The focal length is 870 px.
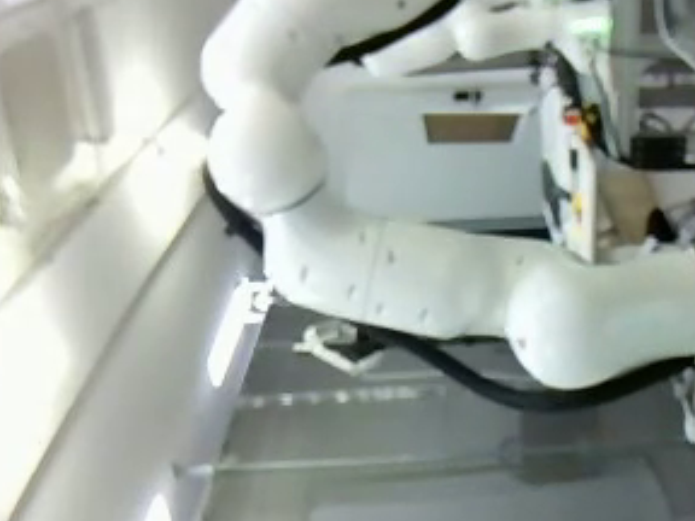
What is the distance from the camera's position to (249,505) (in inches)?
155.46

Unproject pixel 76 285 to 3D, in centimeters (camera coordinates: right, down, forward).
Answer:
(-93.2, 7.2, 294.3)

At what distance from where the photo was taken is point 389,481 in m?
4.075

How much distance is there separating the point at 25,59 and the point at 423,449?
2.625 meters

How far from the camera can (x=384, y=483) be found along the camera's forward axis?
4.075 m

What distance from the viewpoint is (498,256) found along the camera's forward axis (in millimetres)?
840

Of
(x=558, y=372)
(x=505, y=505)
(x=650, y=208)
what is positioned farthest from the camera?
(x=505, y=505)

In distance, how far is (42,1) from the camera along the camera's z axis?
112.82 inches

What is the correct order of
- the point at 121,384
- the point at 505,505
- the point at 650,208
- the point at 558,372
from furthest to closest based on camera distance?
the point at 505,505
the point at 121,384
the point at 650,208
the point at 558,372

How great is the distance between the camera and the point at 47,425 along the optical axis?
2.616 metres

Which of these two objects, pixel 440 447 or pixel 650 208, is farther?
pixel 440 447

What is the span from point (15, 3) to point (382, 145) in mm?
1886

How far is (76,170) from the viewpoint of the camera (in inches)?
118.64

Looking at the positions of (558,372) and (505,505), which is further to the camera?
(505,505)

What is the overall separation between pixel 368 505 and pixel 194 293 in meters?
1.290

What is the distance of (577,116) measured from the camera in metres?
2.426

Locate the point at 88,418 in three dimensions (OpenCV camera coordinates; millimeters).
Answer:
(-908, 523, 2950)

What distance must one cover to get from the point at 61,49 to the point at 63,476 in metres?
1.446

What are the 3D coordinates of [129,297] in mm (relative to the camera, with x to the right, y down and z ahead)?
(-861, 134, 3414)

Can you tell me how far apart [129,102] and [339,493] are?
6.507 feet

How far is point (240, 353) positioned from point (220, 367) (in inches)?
11.96

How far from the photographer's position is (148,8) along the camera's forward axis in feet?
12.842

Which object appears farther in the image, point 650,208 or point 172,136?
point 172,136
